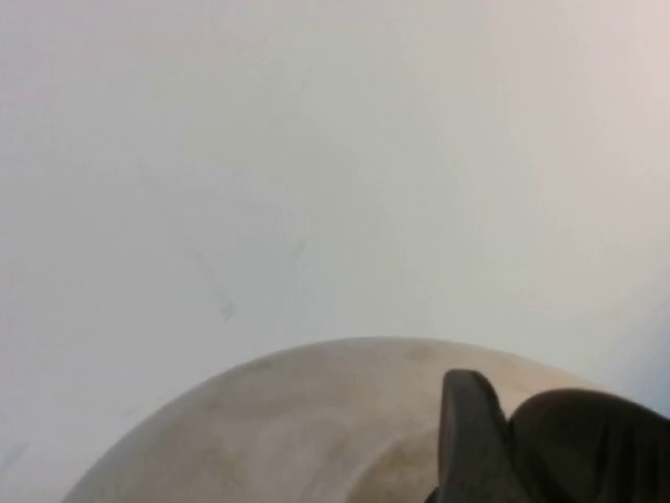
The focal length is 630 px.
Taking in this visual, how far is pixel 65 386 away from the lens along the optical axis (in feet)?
1.342

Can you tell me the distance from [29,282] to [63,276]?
0.71 inches

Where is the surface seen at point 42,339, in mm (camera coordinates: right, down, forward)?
(-176, 48, 388)

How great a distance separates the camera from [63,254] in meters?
0.368

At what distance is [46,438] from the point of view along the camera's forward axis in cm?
42.1

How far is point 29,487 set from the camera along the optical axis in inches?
17.01

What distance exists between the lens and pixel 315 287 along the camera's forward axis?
0.456 m

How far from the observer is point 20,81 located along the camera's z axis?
1.052ft

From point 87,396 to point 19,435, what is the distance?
0.049 meters

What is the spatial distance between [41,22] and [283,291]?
0.220 meters

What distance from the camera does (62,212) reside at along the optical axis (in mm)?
357

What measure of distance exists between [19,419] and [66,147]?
0.607 ft

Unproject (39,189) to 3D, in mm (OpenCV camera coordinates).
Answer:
(-159, -39, 348)

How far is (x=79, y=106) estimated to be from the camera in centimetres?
33.8

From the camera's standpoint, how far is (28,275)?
365 millimetres

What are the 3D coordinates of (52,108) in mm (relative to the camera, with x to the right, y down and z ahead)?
(-145, -79, 333)
